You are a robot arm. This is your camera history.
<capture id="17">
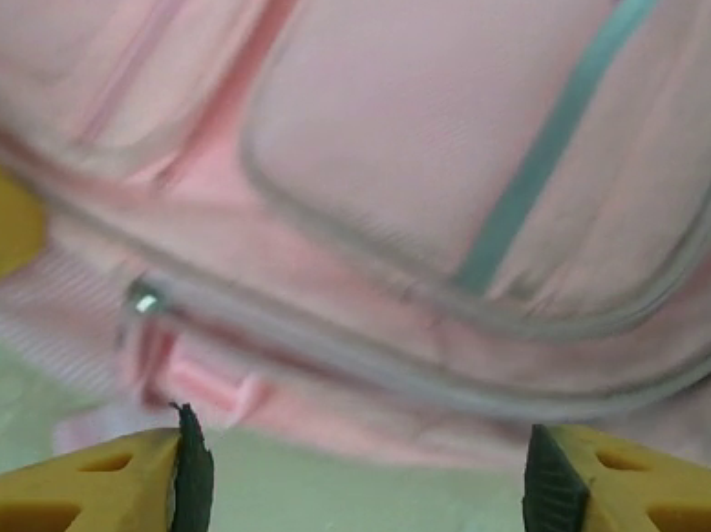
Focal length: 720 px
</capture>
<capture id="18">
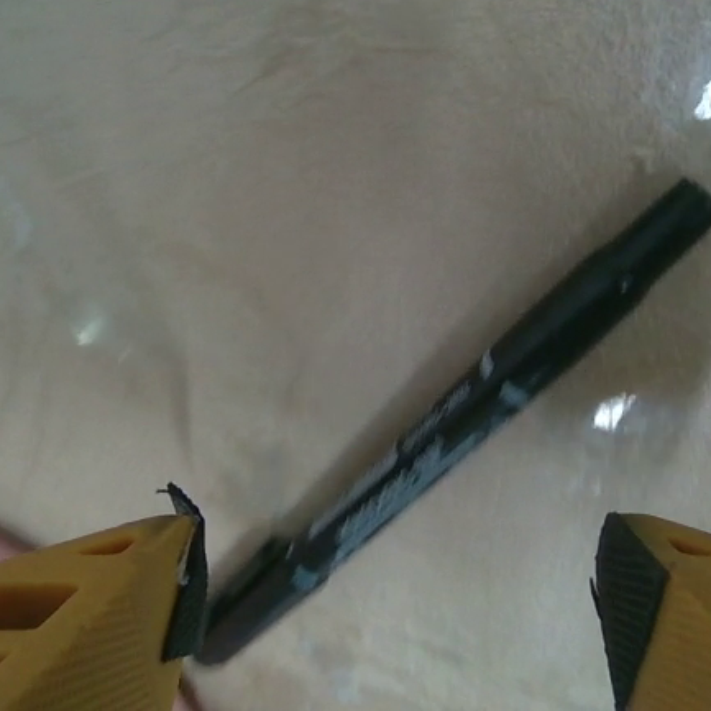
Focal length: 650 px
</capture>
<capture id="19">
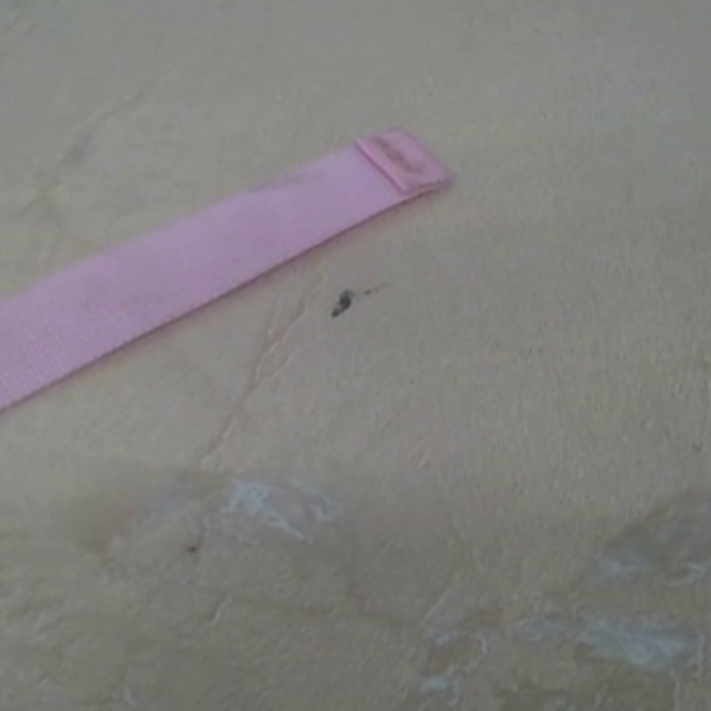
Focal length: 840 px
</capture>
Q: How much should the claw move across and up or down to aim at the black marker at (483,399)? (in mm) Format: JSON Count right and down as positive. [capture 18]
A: {"right_mm": 12, "down_mm": -19}
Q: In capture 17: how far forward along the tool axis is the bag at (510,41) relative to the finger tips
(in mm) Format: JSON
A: {"result_mm": 150}
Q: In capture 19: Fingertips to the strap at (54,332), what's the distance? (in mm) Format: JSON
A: {"result_mm": 135}
